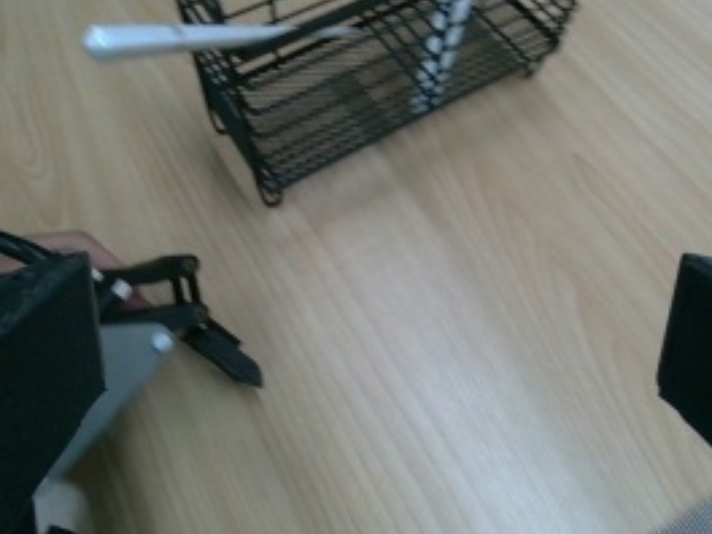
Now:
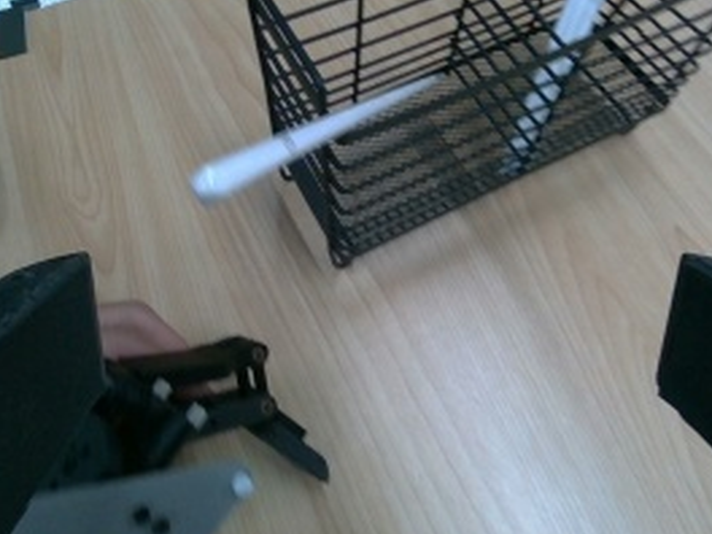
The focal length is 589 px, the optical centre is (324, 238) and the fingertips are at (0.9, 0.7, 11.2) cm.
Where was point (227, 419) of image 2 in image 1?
[162, 321]
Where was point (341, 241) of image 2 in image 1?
[264, 171]
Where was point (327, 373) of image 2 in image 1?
[261, 299]
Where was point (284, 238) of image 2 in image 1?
[219, 185]
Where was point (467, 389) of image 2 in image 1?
[390, 304]
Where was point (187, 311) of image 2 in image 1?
[129, 251]
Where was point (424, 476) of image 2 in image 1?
[352, 381]
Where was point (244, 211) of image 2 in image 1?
[181, 165]
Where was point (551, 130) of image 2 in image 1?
[456, 72]
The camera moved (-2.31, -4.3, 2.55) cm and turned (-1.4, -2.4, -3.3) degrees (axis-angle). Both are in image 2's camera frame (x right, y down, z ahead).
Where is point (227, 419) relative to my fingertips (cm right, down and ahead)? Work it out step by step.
In image 1: (162, 321)
Lens distortion: small
With the camera's turn undone = (162, 321) rotated by (1.4, 2.4, 3.3) degrees = (185, 297)
Shift in y = 297 - 419 = -122 px
Pixels from centre = 297 - 238 = 59 px
Depth = (focal length * move down - pixels from centre * move ahead) / shift = (589 * (-4.3) - 59 * 2.55) / (-122) = (-2532.7 - 150.45) / (-122) = -2683.15 / (-122) = 22.0 cm
Right of the camera = (x - centre x) * depth / focal length = (227 - 324) * 22.0 / 589 = -3.6 cm
Down from the camera = (y - centre y) * depth / focal length = (419 - 238) * 22.0 / 589 = 6.8 cm
From the fingertips = (right, down, depth) - fingertips = (-3.6, 6.8, 22.0) - (0.9, 0.7, 11.2) = (-4.5, 6.1, 10.8) cm
Is that point where the fingertips would close? no
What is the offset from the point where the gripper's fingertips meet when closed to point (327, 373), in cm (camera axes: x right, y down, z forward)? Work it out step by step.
In image 1: (261, 299)
Lens distortion: small
With the camera's turn undone = (261, 299) rotated by (1.4, 2.4, 3.3) degrees = (283, 281)
Shift in y = 281 - 373 = -92 px
Pixels from centre = 281 - 238 = 43 px
Depth = (focal length * move down - pixels from centre * move ahead) / shift = (589 * (-4.3) - 43 * 2.55) / (-92) = (-2532.7 - 109.65) / (-92) = -2642.35 / (-92) = 28.7 cm
Right of the camera = (x - centre x) * depth / focal length = (327 - 324) * 28.7 / 589 = 0.1 cm
Down from the camera = (y - centre y) * depth / focal length = (373 - 238) * 28.7 / 589 = 6.6 cm
From the fingertips = (right, down, depth) - fingertips = (0.1, 6.6, 28.7) - (0.9, 0.7, 11.2) = (-0.8, 5.9, 17.5) cm
Is that point where the fingertips would close? no
